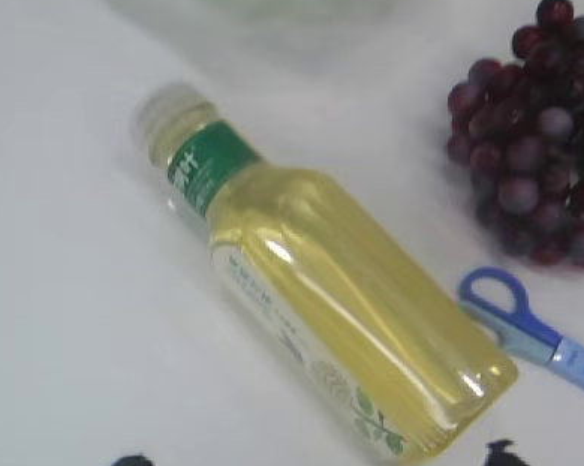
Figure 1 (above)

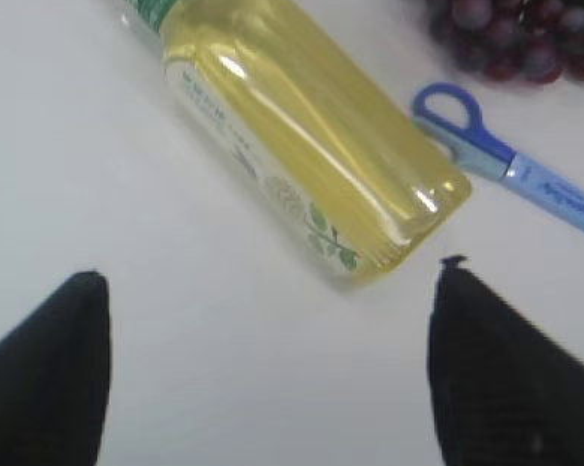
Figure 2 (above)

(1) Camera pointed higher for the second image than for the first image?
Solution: no
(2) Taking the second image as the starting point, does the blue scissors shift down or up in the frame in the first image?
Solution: down
